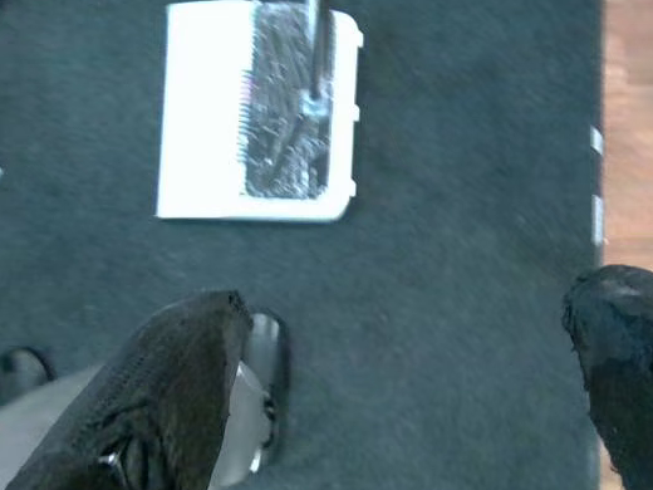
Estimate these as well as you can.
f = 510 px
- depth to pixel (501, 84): 66.0 cm
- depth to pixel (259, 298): 63.5 cm
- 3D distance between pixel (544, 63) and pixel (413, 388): 45.5 cm
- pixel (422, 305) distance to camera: 63.6 cm
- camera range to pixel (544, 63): 66.5 cm
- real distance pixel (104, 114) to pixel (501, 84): 50.6 cm
